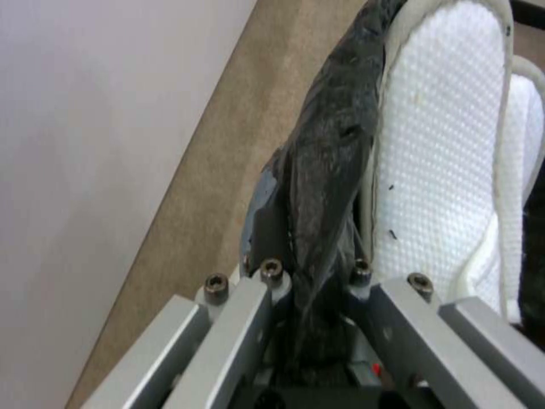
From the lens, the spot at pixel (x=277, y=184) is about 10 cm away.
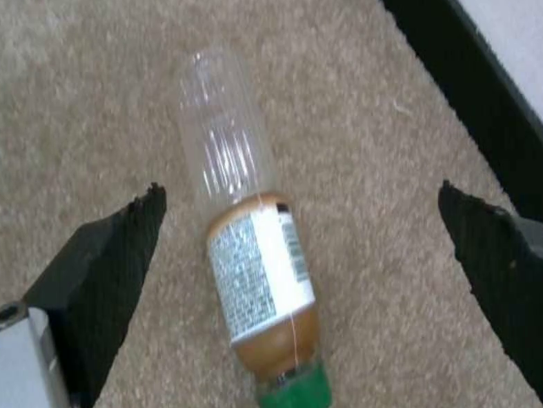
From the lens, the spot at pixel (x=196, y=94) is about 20 cm away.
